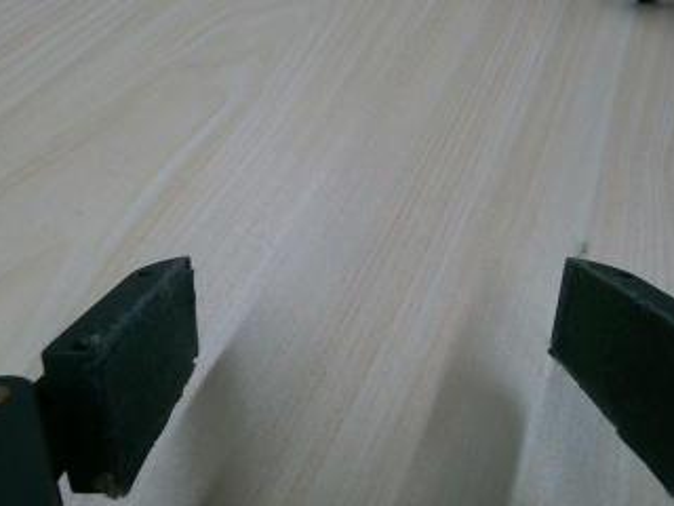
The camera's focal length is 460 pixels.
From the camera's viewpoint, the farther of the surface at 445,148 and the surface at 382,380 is the surface at 445,148.
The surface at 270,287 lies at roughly 0.122 m from the camera.
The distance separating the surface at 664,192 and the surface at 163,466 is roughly 0.165 m.
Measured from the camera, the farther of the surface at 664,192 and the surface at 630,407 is the surface at 664,192.
